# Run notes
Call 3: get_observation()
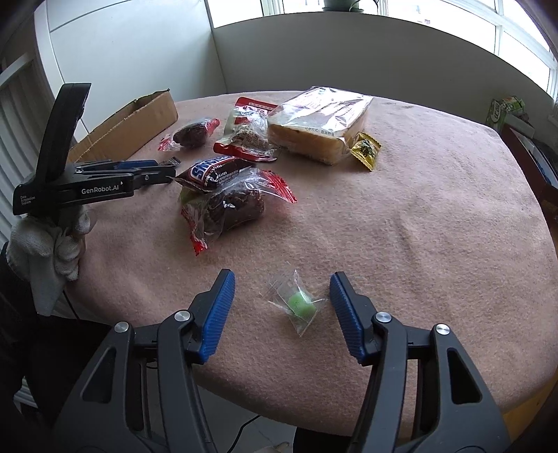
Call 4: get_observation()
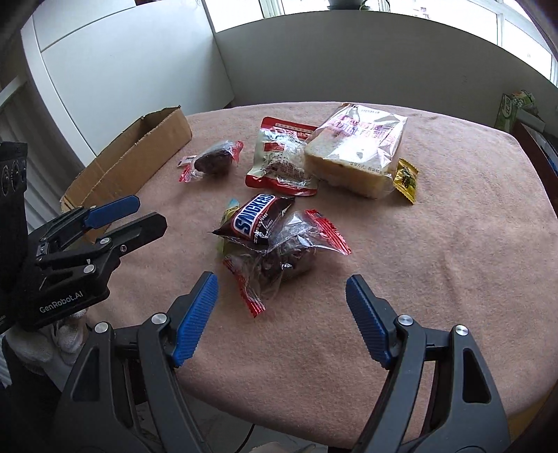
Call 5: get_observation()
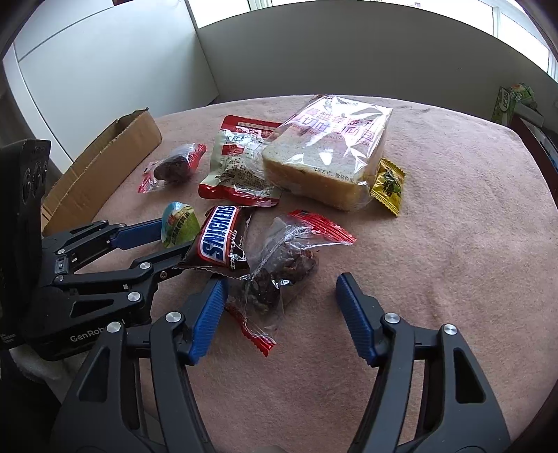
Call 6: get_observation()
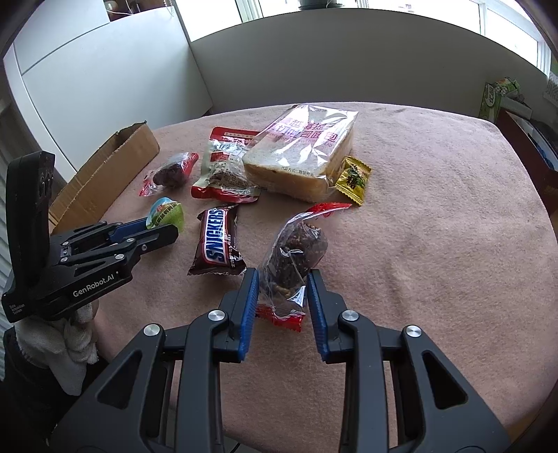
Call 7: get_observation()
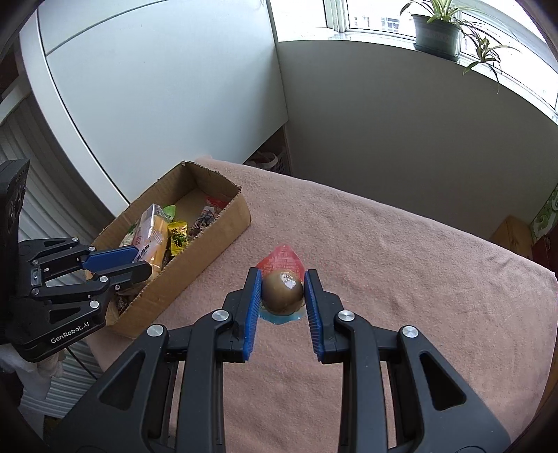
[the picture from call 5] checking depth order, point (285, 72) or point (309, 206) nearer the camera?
point (309, 206)

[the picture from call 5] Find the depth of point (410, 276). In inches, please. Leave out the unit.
4.4

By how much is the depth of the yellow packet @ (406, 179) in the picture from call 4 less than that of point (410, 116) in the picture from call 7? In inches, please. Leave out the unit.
12.8

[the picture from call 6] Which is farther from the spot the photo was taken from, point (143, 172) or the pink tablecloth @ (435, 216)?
point (143, 172)

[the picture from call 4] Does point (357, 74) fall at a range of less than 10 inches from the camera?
No

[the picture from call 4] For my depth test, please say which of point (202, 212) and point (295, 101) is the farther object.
point (295, 101)

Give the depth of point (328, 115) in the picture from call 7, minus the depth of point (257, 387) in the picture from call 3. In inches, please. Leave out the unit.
22.4

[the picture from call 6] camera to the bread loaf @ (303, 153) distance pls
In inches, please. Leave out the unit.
6.6

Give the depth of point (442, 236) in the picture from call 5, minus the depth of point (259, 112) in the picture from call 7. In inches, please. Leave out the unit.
-19.3

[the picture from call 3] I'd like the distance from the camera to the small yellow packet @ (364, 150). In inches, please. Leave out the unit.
7.4

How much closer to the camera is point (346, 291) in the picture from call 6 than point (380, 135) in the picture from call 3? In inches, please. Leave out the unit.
3.6

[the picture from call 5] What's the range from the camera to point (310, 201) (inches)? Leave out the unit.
6.4

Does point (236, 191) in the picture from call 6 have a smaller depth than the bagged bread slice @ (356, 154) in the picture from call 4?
No

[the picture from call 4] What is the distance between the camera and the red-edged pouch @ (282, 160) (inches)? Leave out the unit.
8.2

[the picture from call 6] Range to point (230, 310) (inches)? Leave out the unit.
3.2

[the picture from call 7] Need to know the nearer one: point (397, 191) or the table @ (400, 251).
table @ (400, 251)

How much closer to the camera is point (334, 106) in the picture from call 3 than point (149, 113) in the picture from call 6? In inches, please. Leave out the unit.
12.7

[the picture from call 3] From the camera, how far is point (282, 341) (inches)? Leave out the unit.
4.1

